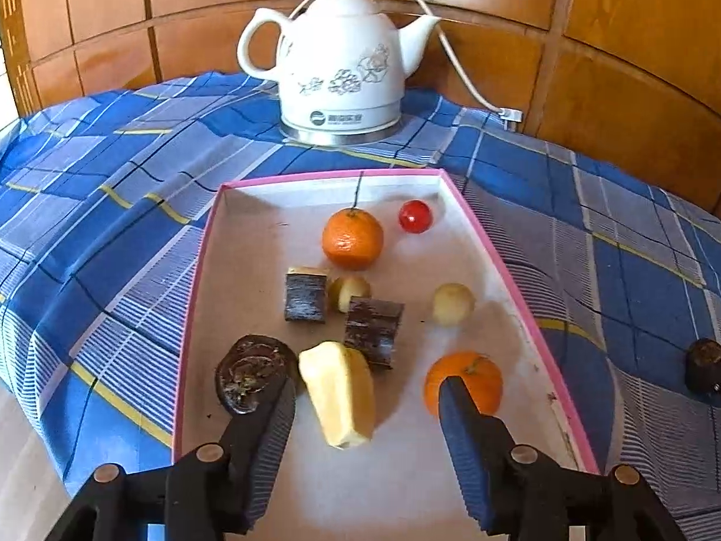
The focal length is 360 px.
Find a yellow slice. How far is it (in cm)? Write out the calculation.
Pixel: (336, 373)
Edges: (323, 342), (361, 442)
Size in pixels = sqrt((361 - 323)^2 + (442 - 342)^2) = 107 px
Physical size: about 4.7 cm
Distance = focal length * physical size / size in pixels = 360 * 4.7 / 107 = 15.8 cm
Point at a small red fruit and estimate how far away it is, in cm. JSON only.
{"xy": [415, 216], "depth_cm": 26.1}
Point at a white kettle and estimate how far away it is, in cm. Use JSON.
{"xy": [343, 66], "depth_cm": 31.7}
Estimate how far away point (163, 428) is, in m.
0.164
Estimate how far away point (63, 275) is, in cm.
23.3
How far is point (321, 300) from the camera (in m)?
0.193
